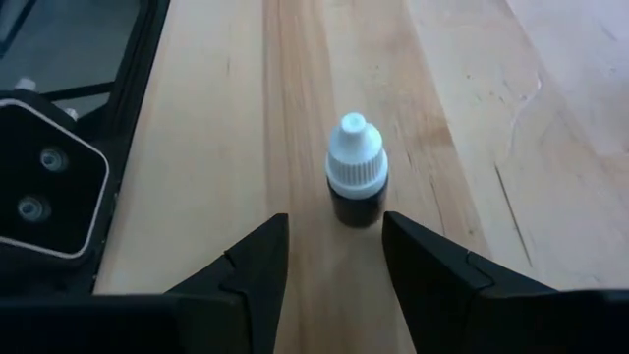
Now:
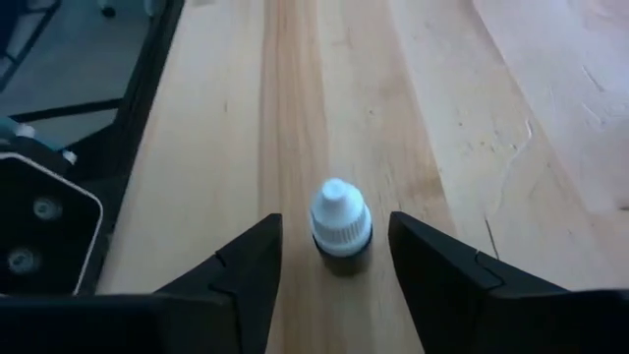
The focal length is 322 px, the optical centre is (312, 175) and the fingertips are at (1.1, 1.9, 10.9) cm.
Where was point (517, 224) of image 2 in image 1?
[527, 171]
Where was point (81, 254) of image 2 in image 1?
[89, 207]
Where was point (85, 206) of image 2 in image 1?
[91, 160]
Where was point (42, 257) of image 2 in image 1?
[51, 206]
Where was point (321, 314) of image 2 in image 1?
[335, 263]
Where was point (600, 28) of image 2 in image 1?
out of view
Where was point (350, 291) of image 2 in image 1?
[363, 241]
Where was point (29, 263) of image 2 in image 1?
[39, 211]
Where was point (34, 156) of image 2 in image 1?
[37, 107]
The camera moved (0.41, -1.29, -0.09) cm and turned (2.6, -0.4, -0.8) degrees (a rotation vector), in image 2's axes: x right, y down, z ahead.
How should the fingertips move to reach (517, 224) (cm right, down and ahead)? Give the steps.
In image 1: (527, 171)
Lens distortion: small
Without the rotation = (527, 171) rotated by (-2.6, 0.4, 0.8) degrees = (530, 189)
Parallax in y = 189 - 224 = -35 px
Pixels from centre = 189 - 175 = 14 px
Depth = (focal length * move down - pixels from centre * move ahead) / parallax = (322 * (-1.29) - 14 * (-0.09)) / (-35) = (-415.38 - (-1.26)) / (-35) = -414.12 / (-35) = 11.8 cm
Right of the camera = (x - centre x) * depth / focal length = (517 - 312) * 11.8 / 322 = 7.5 cm
Down from the camera = (y - centre y) * depth / focal length = (224 - 175) * 11.8 / 322 = 1.8 cm
From the fingertips = (right, down, depth) - fingertips = (7.5, 1.8, 11.8) - (1.1, 1.9, 10.9) = (6.4, -0.1, 0.9) cm
Is that point where the fingertips would close? no
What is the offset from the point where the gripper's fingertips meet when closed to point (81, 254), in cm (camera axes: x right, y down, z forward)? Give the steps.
In image 1: (89, 207)
Lens distortion: small
Without the rotation = (89, 207) rotated by (-2.6, 0.4, 0.8) degrees = (91, 219)
Parallax in y = 219 - 254 = -35 px
Pixels from centre = 219 - 175 = 44 px
Depth = (focal length * move down - pixels from centre * move ahead) / parallax = (322 * (-1.29) - 44 * (-0.09)) / (-35) = (-415.38 - (-3.96)) / (-35) = -411.42 / (-35) = 11.8 cm
Right of the camera = (x - centre x) * depth / focal length = (81 - 312) * 11.8 / 322 = -8.5 cm
Down from the camera = (y - centre y) * depth / focal length = (254 - 175) * 11.8 / 322 = 2.9 cm
From the fingertips = (right, down, depth) - fingertips = (-8.5, 2.9, 11.8) - (1.1, 1.9, 10.9) = (-9.6, 1.0, 0.9) cm
Is that point where the fingertips would close? no
